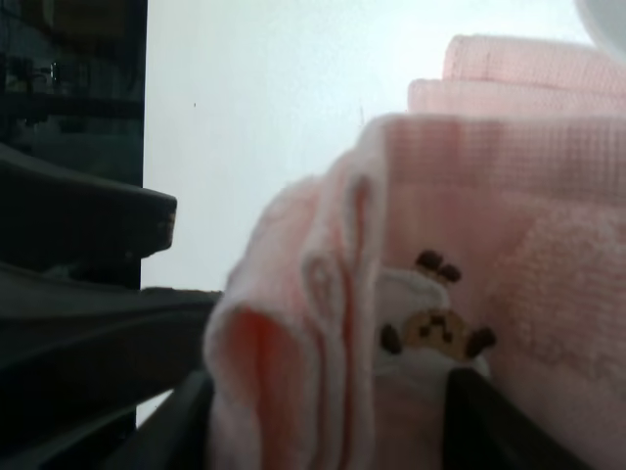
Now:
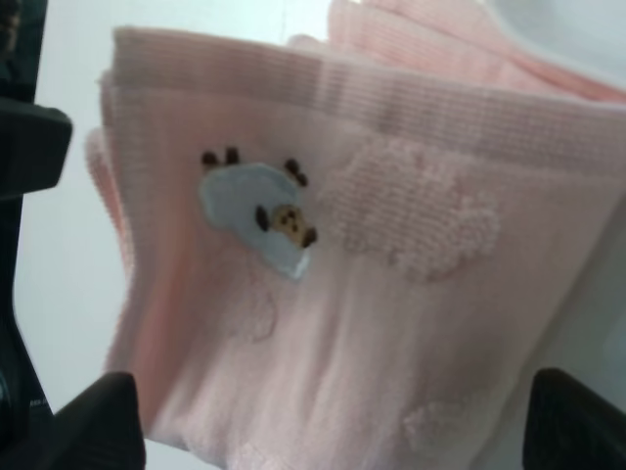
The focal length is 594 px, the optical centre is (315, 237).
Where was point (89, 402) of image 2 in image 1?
on the gripper
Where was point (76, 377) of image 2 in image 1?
out of view
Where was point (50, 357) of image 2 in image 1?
out of view
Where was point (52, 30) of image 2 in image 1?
[155, 173]
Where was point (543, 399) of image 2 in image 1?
on the gripper
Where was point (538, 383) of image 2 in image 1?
on the gripper
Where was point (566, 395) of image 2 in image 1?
on the gripper
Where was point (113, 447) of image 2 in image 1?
on the gripper
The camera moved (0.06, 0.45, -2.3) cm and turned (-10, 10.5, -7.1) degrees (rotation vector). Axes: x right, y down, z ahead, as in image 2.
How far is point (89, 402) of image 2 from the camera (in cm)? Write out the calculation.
Match in image 1: it moves with the camera, so can't triangulate
Estimated depth ≈ 10.1 cm
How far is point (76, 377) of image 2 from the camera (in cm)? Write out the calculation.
Match in image 1: out of view, so can't triangulate
Estimated depth ≈ 40.1 cm
